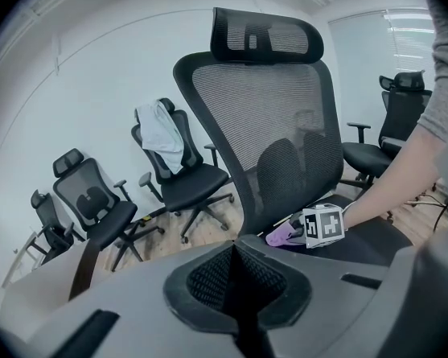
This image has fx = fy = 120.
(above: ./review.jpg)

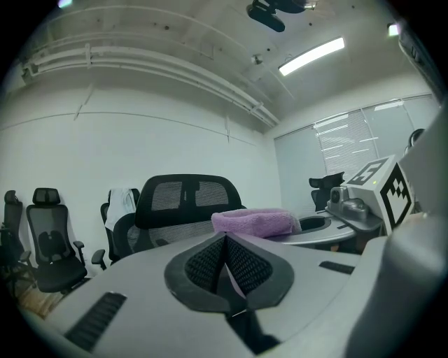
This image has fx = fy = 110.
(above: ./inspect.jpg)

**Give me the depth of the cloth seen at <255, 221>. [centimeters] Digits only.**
10.9

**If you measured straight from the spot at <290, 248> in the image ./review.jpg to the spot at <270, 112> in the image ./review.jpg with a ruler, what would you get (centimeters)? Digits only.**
40.5

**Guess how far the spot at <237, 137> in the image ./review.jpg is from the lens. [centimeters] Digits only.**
27.3

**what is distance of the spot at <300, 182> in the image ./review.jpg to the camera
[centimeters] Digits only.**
33.1

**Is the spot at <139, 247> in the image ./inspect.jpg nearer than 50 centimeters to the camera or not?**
Yes.

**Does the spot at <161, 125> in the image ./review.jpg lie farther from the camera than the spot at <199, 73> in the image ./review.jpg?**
Yes.

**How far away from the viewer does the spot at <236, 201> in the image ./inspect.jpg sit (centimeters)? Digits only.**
39.6

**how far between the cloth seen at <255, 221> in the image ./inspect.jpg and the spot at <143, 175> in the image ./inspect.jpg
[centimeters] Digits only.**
136.2

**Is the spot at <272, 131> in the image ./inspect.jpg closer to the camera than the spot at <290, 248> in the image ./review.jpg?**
No.

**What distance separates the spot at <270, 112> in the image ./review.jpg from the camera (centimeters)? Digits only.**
28.0

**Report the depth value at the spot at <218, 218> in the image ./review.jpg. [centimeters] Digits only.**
103.0

